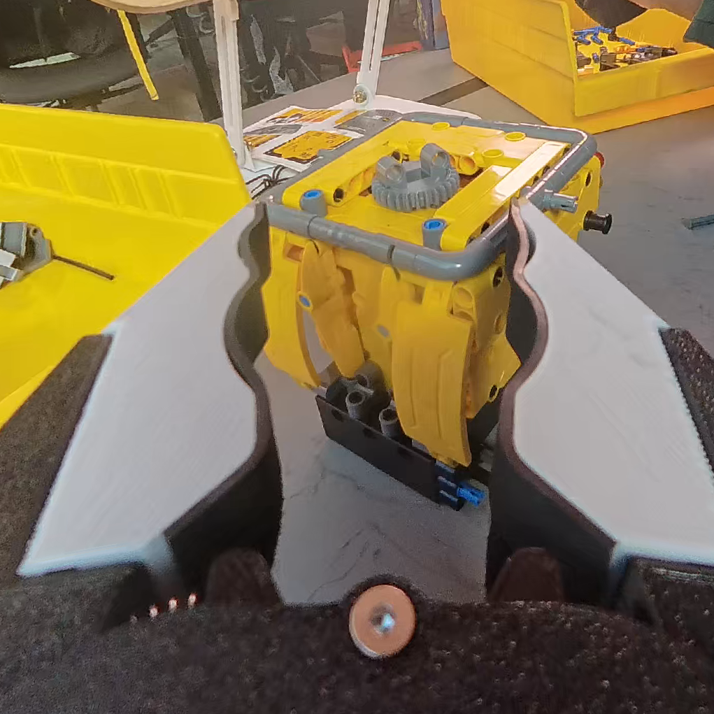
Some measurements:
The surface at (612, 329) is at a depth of 90 mm.
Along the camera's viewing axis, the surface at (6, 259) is 362 mm out.
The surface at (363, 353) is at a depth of 207 mm.
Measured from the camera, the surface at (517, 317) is 108 mm away.
